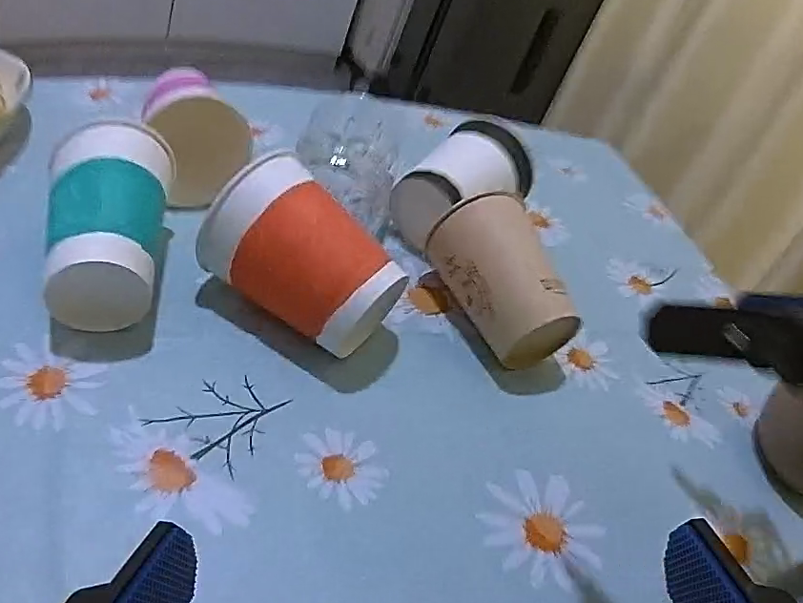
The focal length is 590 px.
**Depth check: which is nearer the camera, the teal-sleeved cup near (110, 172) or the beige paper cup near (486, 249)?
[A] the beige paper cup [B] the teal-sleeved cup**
[B] the teal-sleeved cup

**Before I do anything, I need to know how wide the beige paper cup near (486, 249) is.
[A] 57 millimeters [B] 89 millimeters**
[A] 57 millimeters

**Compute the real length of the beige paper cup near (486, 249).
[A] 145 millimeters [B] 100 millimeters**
[B] 100 millimeters

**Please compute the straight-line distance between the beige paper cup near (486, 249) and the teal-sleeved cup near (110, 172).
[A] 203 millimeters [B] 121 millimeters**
[A] 203 millimeters

